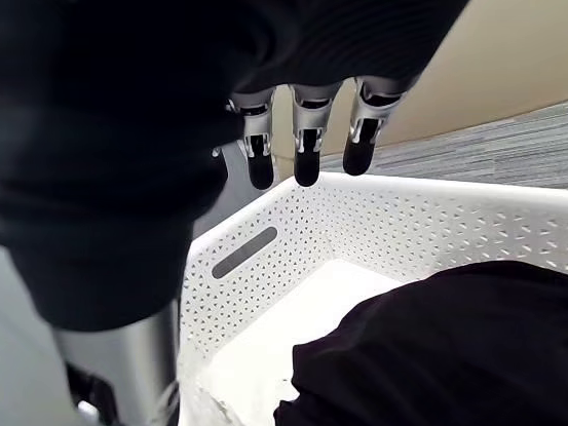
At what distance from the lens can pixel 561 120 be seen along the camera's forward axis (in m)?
0.392

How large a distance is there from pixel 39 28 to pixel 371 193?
1.196 feet

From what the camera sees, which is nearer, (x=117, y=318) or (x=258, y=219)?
(x=117, y=318)

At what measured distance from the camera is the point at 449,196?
11.99 inches

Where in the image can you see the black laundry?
(452, 356)

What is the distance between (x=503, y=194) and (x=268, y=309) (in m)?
0.311

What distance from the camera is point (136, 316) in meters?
0.067

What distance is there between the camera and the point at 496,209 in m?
0.276

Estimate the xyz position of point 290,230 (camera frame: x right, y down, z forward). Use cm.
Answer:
(0.8, 2.5, 45.7)

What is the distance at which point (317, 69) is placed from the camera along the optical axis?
8.3 cm

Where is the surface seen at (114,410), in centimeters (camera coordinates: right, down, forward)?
(-4.3, 5.1, 7.7)

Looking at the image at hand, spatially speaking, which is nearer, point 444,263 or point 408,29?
point 408,29

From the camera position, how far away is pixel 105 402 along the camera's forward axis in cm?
7.6

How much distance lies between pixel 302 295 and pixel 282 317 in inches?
1.74

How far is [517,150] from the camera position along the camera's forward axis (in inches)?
16.28

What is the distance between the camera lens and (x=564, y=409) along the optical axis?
0.397ft

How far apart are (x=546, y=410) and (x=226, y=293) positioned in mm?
343
